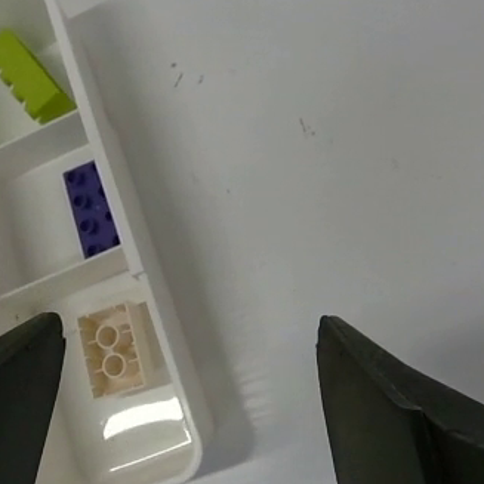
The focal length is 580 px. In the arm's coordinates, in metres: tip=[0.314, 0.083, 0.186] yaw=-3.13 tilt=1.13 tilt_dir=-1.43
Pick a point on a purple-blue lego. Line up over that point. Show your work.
Purple-blue lego: pixel (96, 228)
Where the gripper would land: (288, 363)
Error right in the image: about -0.105 m
Error up in the image: about 0.077 m
Image right, in the arm's axes = (cos(yaw), sin(yaw)) = (cos(-3.13), sin(-3.13)) = (-1.000, -0.012)
Image up, in the arm's axes = (-sin(yaw), cos(yaw)) = (0.012, -1.000)
Move = error right * image right + error up * image up = -0.105 * (-1.000, -0.012) + 0.077 * (0.012, -1.000) = (0.106, -0.076) m
New position = tip + move = (0.314, 0.083) + (0.106, -0.076) = (0.420, 0.007) m
Length of the move = sqrt(0.106^2 + (-0.076)^2) = 0.130 m
Lined up to begin with (within 0.02 m)? 0.130 >= 0.02, so no
